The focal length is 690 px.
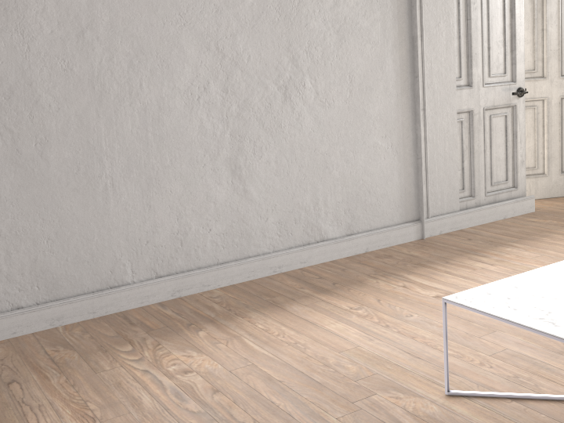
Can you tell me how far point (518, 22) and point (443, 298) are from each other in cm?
353

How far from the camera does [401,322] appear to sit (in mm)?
3504

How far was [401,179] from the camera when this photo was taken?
4.96 metres

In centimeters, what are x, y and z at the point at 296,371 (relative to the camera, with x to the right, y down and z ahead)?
(6, 69, 303)

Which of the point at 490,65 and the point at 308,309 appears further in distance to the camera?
the point at 490,65

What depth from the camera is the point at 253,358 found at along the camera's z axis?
10.5 feet

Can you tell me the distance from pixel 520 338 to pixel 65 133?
2505mm

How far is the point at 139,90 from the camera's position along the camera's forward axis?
12.7 ft

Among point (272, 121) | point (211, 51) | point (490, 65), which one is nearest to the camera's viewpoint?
point (211, 51)

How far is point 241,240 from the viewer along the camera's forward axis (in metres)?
4.34

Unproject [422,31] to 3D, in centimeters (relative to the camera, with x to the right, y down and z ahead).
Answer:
(100, -127, 486)

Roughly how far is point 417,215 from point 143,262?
210 centimetres

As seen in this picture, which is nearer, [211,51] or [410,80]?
[211,51]

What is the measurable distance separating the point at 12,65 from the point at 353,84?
7.09 ft

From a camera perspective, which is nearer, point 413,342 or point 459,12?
point 413,342

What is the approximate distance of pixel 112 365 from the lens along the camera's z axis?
3.23 meters

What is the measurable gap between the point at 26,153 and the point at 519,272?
9.46 feet

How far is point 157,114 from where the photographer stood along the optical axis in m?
3.94

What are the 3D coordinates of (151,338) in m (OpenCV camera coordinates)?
(-0.66, 0.64, 3.53)

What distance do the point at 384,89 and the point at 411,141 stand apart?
0.45 metres

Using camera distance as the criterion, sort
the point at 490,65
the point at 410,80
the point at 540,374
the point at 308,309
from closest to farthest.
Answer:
the point at 540,374 < the point at 308,309 < the point at 410,80 < the point at 490,65

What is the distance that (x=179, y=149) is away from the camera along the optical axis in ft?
13.3

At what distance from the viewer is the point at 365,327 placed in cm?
347
